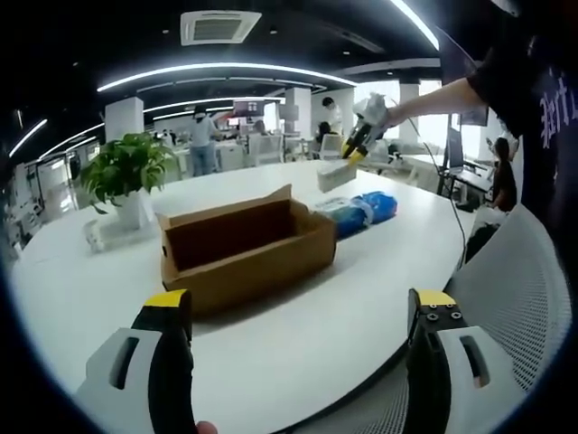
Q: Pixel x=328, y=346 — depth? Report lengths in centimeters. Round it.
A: 20cm
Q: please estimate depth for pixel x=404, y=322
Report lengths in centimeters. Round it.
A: 22cm
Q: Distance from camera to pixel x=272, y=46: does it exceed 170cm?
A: yes
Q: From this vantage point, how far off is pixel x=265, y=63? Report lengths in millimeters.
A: 3759mm
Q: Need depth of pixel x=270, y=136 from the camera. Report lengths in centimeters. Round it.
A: 297cm
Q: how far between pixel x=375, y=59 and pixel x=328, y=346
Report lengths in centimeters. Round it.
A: 537cm
